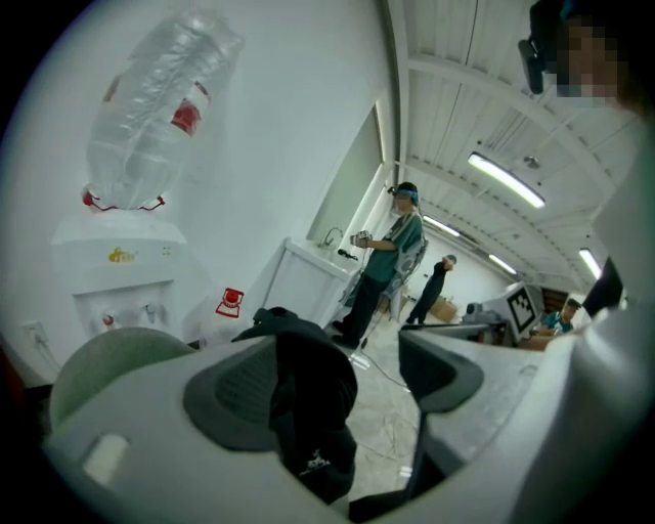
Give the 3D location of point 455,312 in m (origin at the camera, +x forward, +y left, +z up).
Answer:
(4.365, -4.188, -1.780)

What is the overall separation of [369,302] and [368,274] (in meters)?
0.29

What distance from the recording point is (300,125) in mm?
684

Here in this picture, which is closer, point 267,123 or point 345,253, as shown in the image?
point 267,123

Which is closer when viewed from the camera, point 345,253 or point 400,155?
point 345,253

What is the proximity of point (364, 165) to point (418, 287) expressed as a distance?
465.8 cm

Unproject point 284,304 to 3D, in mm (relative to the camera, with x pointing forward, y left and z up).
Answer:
(1178, 401, -348)

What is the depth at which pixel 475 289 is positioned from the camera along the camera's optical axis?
438.8cm

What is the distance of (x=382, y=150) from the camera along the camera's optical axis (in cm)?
242.5

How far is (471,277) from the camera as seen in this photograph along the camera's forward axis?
4.43 m

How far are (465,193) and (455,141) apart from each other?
1199mm

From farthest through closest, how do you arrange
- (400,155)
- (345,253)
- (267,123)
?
(400,155) → (345,253) → (267,123)

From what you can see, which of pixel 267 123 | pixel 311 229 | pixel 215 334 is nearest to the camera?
pixel 267 123

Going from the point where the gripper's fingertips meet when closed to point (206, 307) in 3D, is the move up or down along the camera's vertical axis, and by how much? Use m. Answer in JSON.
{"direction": "down", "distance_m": 0.215}

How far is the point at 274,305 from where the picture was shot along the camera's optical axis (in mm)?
1203

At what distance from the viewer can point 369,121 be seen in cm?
157.5

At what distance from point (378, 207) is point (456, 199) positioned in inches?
81.57

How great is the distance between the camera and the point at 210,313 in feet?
1.97

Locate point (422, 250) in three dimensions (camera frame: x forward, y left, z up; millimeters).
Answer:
(1348, -834, 103)

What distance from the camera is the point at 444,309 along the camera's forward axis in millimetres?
4566

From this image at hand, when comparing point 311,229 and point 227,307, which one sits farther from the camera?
point 311,229

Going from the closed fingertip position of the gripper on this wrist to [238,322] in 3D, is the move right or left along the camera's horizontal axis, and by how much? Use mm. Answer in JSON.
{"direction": "left", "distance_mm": 510}

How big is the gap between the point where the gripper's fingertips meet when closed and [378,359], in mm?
2089

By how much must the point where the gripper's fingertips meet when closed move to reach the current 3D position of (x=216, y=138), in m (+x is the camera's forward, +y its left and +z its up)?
(0.295, 0.451, 0.516)

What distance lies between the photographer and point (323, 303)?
3.516 feet

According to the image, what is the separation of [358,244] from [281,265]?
76.2 centimetres

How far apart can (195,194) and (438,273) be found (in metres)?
3.43
